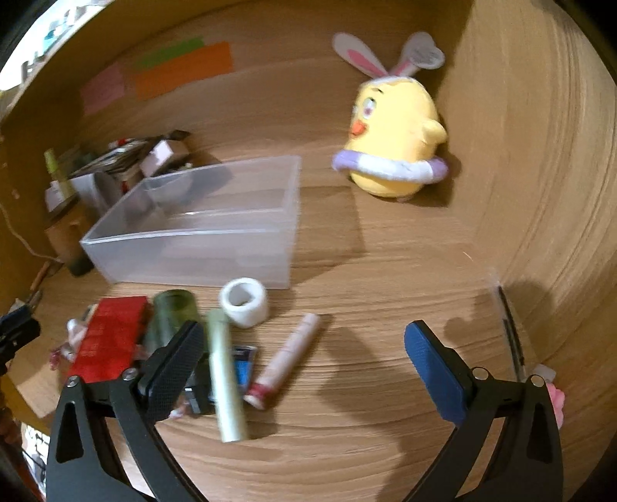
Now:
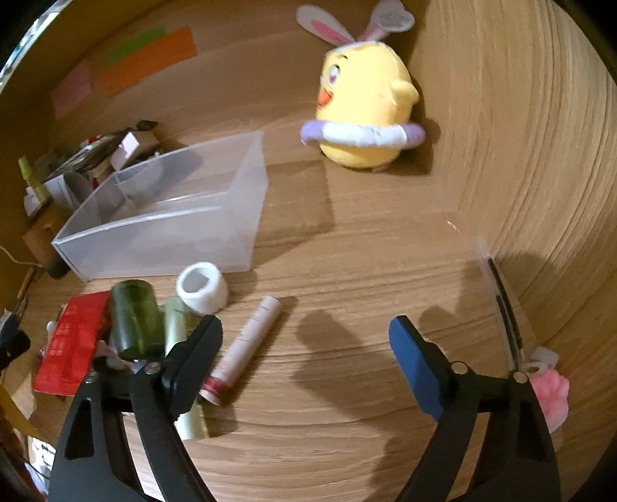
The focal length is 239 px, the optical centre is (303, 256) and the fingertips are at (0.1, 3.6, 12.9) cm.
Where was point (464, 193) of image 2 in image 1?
[480, 226]
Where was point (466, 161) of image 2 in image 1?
[484, 197]
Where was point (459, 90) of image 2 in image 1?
[482, 130]
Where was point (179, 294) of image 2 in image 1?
[222, 306]
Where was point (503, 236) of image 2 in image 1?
[511, 267]
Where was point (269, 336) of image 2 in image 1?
[310, 349]
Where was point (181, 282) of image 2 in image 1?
[224, 295]
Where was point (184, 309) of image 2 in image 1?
[226, 320]
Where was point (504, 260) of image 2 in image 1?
[511, 288]
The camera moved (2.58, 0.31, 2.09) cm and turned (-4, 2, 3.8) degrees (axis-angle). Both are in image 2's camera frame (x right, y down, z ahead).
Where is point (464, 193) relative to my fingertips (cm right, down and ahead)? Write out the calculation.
Match in image 1: (480, 226)
Lens distortion: too large to triangulate
Depth ≈ 21.1 cm
Right of the camera ≈ 17.5 cm
Down from the camera ≈ -6.9 cm
Offset = (right, down, depth) - fingertips = (17.5, -6.9, 21.1) - (0.1, 3.6, 12.9) = (17.4, -10.5, 8.2) cm
Is that point where the fingertips would close? no
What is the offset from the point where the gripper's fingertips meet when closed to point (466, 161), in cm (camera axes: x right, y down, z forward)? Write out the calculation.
Match in image 1: (484, 197)
Lens distortion: too large to triangulate
Depth ≈ 19.3 cm
Right of the camera ≈ 17.1 cm
Down from the camera ≈ -10.0 cm
Offset = (right, down, depth) - fingertips = (17.1, -10.0, 19.3) - (0.1, 3.6, 12.9) = (17.0, -13.6, 6.4) cm
Is that point where the fingertips would close? no
